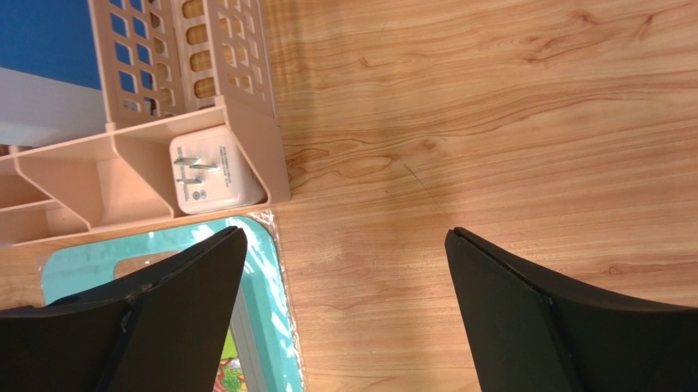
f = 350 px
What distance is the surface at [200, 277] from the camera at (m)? Estimated at 0.107 metres.
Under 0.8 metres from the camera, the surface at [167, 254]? Yep.
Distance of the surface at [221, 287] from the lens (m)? That's 0.124 metres.
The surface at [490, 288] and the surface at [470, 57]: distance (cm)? Estimated: 21.2 centimetres.
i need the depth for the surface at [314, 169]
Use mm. Approximately 289 millimetres.
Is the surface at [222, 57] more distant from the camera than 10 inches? Nope.
